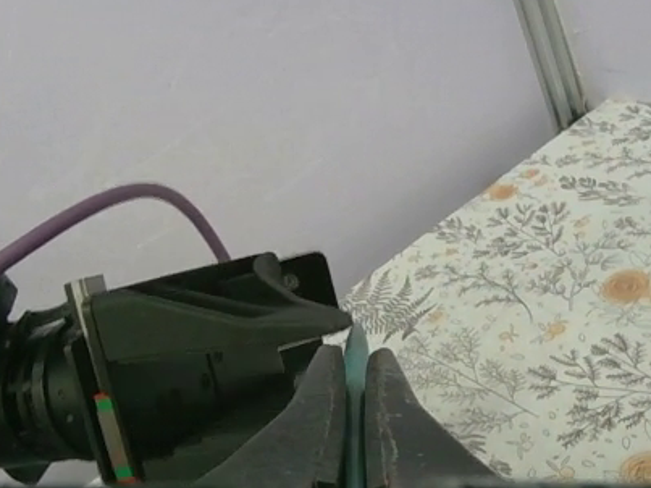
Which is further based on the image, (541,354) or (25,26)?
(25,26)

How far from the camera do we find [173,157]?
2.185 feet

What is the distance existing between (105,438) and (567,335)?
401 mm

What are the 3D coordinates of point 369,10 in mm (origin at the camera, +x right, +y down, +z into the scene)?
(45, -234, 712)

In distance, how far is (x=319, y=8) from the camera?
68.9 cm

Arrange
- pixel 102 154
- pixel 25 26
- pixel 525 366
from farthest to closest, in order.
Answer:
1. pixel 102 154
2. pixel 25 26
3. pixel 525 366

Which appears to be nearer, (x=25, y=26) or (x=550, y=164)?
(x=25, y=26)

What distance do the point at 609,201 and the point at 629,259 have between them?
9.3 cm

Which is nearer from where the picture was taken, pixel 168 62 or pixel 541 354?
pixel 541 354

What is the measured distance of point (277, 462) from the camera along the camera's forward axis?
0.085 m

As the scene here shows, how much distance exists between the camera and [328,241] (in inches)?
29.91

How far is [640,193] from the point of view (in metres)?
0.634

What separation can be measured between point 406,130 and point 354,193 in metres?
0.090

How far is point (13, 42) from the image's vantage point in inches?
23.09

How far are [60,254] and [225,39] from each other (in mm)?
248

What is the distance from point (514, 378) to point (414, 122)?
0.346 meters

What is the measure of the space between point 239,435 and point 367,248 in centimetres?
58.3

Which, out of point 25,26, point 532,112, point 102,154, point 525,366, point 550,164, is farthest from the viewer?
point 532,112

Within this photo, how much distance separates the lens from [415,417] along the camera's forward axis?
102 mm

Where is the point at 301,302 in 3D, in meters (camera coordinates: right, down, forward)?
(-0.007, 0.018, 0.218)

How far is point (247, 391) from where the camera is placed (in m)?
0.211

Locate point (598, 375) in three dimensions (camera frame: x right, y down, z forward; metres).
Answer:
(0.194, 0.094, 0.483)

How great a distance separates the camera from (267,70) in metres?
0.683
